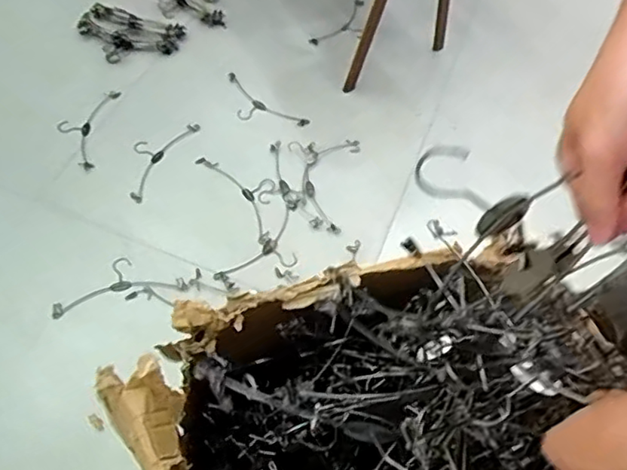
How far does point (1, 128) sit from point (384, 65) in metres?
0.961

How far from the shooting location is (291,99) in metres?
1.575

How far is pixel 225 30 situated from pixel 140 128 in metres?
0.424

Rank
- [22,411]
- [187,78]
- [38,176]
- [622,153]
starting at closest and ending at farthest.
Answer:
1. [622,153]
2. [22,411]
3. [38,176]
4. [187,78]

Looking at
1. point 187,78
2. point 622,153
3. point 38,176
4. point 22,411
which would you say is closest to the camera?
point 622,153

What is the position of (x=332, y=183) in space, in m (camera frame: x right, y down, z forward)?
(0.046, -0.124, 1.445)

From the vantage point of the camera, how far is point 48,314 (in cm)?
120.6

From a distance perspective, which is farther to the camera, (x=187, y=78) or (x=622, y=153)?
(x=187, y=78)

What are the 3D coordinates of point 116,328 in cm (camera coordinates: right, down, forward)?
(-39.2, 18.7, 119.6)

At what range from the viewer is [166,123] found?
1.483m

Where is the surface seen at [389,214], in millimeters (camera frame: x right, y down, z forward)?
(174, -47, 1378)

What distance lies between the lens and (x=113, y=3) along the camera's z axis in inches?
65.91

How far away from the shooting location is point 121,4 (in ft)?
5.439

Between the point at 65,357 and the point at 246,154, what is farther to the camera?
the point at 246,154

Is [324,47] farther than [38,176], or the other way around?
[324,47]

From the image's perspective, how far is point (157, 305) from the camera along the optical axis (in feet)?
4.038

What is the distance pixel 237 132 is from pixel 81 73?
43.9 centimetres

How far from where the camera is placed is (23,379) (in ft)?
3.609

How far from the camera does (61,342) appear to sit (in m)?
1.153

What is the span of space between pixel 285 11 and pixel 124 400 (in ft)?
4.718

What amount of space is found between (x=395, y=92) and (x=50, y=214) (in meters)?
0.922

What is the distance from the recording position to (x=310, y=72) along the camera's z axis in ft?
5.380

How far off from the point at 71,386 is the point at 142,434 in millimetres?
645
